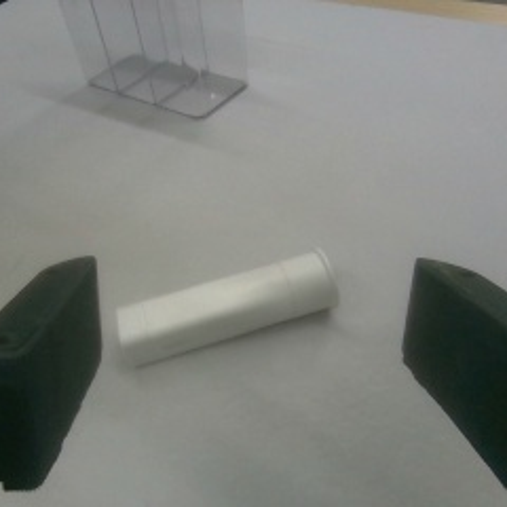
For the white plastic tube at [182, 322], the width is 0.9 in.
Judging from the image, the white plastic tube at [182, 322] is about 3.4 in long.
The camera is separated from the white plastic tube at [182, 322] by 7.1 in.
